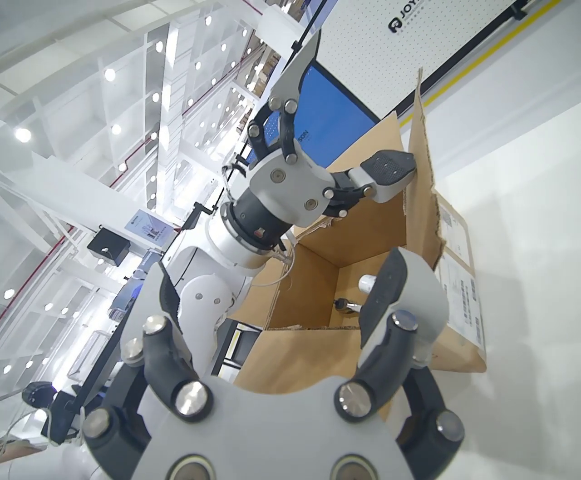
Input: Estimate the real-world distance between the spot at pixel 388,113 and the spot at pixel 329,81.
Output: approximately 65.8 centimetres
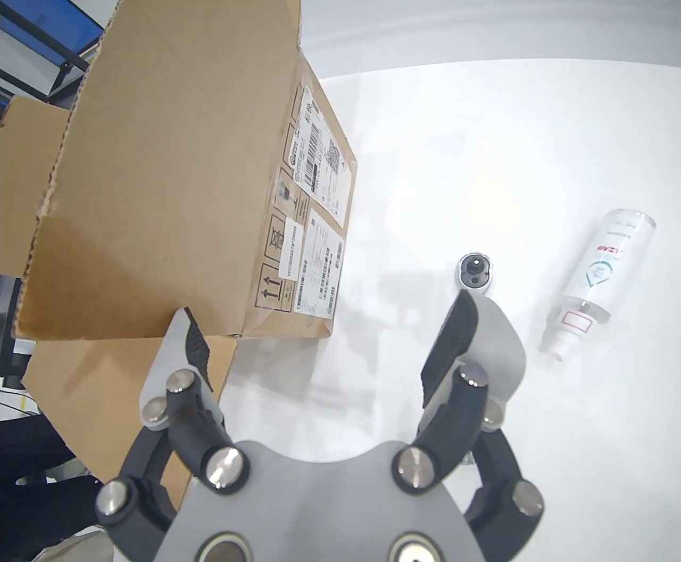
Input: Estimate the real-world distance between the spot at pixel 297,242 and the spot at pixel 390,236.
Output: approximately 13.7 centimetres
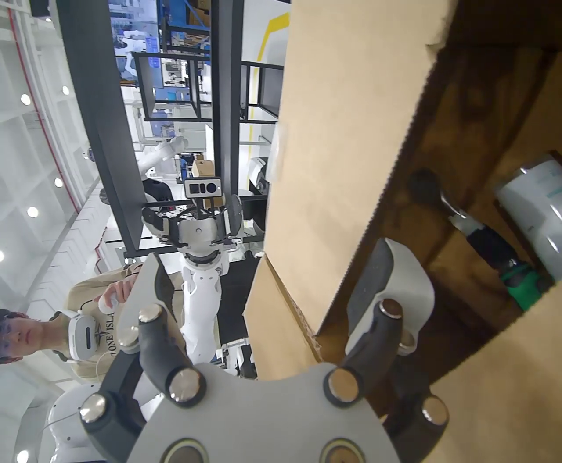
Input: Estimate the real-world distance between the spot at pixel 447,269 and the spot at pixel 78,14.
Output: approximately 76.5 centimetres
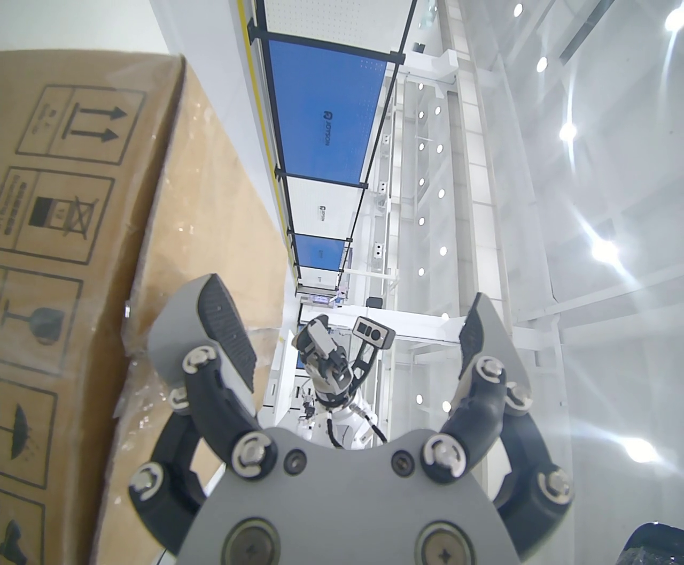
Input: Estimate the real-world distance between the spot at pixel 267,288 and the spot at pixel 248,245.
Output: approximately 6.5 centimetres
